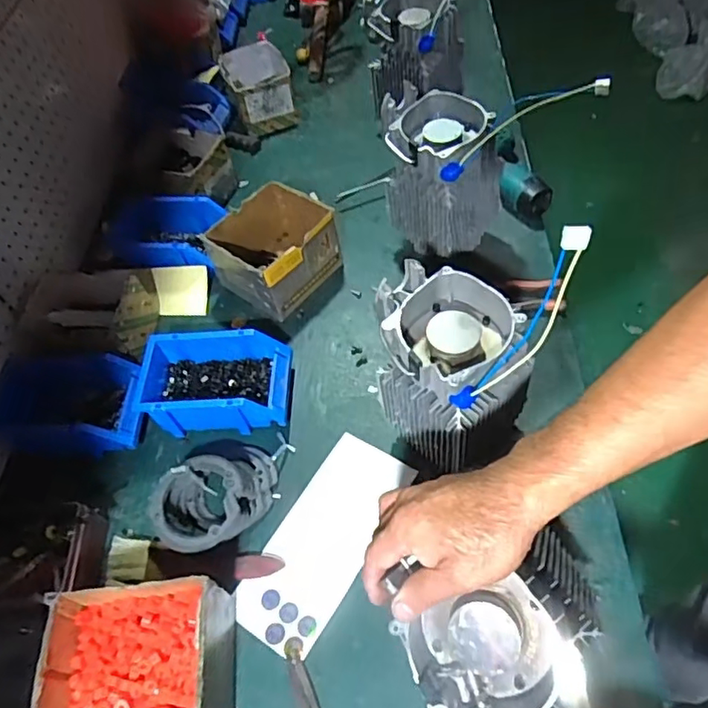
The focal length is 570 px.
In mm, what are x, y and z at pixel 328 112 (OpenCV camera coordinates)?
(-50, -473, 1126)

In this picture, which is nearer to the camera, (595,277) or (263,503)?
(263,503)

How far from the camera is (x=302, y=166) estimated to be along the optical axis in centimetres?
103.5

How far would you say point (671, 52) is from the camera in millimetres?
2243

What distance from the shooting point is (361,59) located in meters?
1.22

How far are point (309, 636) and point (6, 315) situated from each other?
562 mm

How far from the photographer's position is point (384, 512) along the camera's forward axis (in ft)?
1.54

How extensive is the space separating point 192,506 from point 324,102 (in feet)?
2.74

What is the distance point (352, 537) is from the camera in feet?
2.13

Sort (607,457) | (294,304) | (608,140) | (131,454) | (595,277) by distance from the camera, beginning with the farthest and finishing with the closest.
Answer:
(608,140) → (595,277) → (294,304) → (131,454) → (607,457)

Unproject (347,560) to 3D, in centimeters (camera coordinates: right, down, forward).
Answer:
(-0.7, 22.8, 63.6)

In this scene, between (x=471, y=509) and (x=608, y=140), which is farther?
(x=608, y=140)

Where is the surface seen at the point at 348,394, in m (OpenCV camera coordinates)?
(-0.007, 0.053, 0.751)

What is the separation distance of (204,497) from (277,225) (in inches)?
17.48

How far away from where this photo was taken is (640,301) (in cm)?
159.5

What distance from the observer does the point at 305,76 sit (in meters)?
1.18

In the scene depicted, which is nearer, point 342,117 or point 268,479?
point 268,479

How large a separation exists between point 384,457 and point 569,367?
26.5cm

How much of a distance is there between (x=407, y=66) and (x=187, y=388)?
61.1 centimetres

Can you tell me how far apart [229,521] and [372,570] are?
0.797ft

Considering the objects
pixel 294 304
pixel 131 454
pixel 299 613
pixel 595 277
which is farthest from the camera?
pixel 595 277

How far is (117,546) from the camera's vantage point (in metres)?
0.66

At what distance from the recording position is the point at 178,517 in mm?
662
